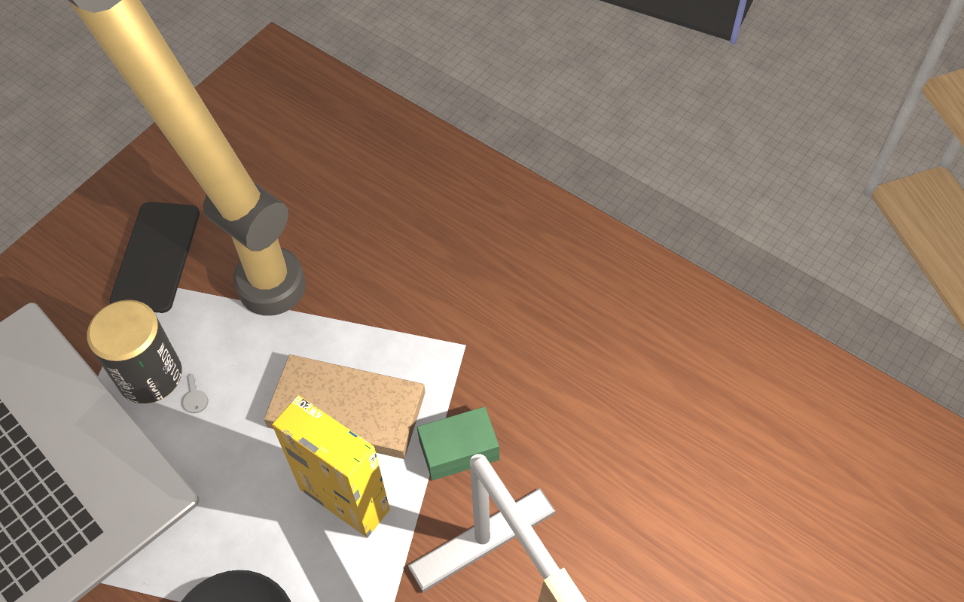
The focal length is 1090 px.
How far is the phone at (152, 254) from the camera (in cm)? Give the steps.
Real size ≈ 7.5 cm
Edges: (127, 247), (184, 264)
Apparent size = √((184 - 127)² + (264 - 247)²) = 59 px
Distance from the camera = focal length × real size / apparent size = 1090 × 7.5 / 59 = 138.6 cm
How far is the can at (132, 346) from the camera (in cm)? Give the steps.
Real size ≈ 12.3 cm
Edges: (106, 306), (166, 396)
Apparent size = √((166 - 106)² + (396 - 306)²) = 108 px
Distance from the camera = focal length × real size / apparent size = 1090 × 12.3 / 108 = 124.1 cm
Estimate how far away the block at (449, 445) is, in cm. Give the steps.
Real size ≈ 7.8 cm
Edges: (423, 453), (494, 432)
Apparent size = √((494 - 423)² + (453 - 432)²) = 74 px
Distance from the camera = focal length × real size / apparent size = 1090 × 7.8 / 74 = 114.9 cm
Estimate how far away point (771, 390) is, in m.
1.216
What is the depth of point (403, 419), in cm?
117.9
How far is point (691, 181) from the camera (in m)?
2.276
